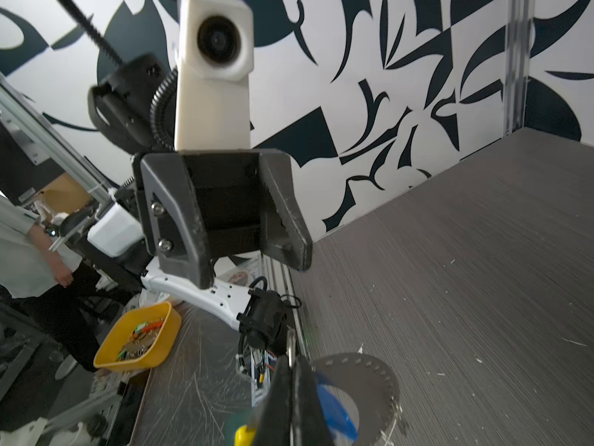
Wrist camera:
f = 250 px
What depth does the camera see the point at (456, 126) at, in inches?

27.8 in

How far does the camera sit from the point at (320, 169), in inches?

27.4 in

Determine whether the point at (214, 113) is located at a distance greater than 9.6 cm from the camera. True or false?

true

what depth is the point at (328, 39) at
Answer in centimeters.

54.2 cm

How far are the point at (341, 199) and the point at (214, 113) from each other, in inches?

25.1 in

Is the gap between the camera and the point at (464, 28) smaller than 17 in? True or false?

false

